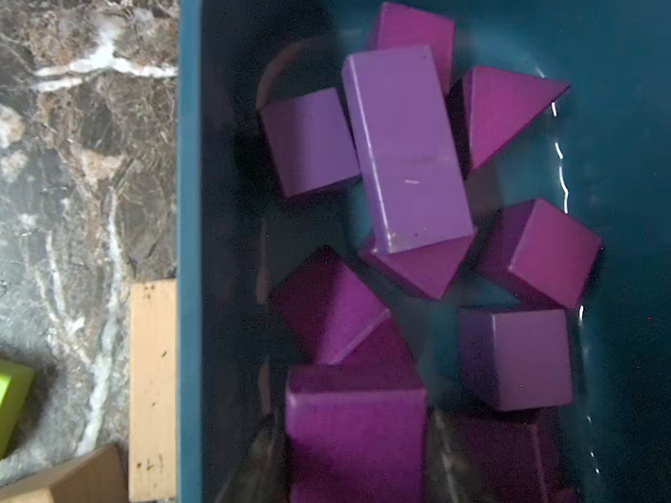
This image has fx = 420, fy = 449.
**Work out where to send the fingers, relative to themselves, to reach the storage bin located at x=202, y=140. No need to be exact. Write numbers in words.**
left by one inch, up by two inches, forward by one inch

